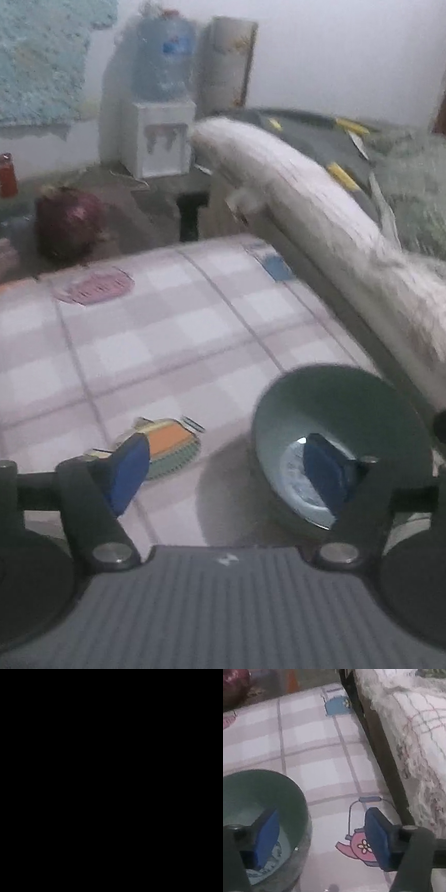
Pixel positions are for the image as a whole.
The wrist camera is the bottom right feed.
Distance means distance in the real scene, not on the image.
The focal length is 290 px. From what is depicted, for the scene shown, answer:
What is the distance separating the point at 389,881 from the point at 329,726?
0.695 feet

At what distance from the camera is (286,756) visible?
1.098ft

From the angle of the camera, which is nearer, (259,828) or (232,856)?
(232,856)

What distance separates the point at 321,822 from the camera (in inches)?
10.39

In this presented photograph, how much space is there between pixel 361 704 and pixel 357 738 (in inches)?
3.19

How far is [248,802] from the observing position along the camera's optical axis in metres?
0.22

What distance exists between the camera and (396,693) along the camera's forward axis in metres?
0.29

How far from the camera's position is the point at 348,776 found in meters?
0.30

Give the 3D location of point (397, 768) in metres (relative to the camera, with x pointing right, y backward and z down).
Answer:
(0.062, -0.279, -0.011)

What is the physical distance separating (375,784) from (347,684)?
0.23 meters

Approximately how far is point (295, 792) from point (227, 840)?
11.5 cm

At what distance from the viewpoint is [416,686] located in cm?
28.1

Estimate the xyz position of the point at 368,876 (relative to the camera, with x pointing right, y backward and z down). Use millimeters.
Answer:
(27, -225, 77)

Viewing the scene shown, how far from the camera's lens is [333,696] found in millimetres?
414

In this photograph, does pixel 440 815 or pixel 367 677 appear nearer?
pixel 440 815

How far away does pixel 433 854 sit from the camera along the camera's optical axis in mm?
80

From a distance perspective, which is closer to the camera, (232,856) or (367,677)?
(232,856)
